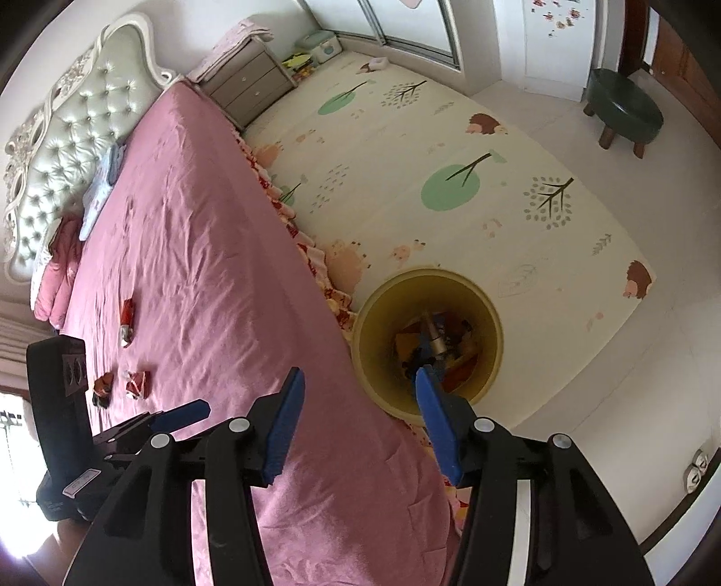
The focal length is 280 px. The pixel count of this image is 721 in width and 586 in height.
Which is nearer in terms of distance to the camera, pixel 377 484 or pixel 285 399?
pixel 285 399

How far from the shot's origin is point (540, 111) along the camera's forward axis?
720 millimetres

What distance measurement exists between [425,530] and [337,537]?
0.407 feet

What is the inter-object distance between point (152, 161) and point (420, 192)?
0.908 m

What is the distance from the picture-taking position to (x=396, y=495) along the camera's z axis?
0.931ft

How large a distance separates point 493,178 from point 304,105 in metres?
1.028

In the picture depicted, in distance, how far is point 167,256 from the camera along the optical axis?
0.425 metres

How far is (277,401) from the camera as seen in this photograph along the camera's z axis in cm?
9.7

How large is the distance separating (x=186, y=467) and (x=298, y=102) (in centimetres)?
161.3

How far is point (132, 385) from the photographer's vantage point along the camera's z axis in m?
0.376

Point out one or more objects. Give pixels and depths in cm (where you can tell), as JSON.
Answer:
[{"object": "tufted headboard", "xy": [67, 144]}, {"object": "yellow bin", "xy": [493, 315], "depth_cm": 44.5}, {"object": "bottle", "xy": [435, 340], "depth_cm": 66.6}, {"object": "green stool", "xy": [623, 107]}, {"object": "nightstand", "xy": [248, 85], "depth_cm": 107.5}, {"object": "pink bed", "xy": [203, 248], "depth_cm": 39.1}]

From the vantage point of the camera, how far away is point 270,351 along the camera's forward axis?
1.050ft

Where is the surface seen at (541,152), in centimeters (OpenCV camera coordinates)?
(62.9, -51.8, 69.5)

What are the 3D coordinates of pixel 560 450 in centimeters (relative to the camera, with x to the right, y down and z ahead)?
(6.4, 4.7, 6.1)

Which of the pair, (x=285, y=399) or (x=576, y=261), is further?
(x=576, y=261)

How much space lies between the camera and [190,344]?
35.4 centimetres

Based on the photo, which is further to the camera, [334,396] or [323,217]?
[323,217]

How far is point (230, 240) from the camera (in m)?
0.402
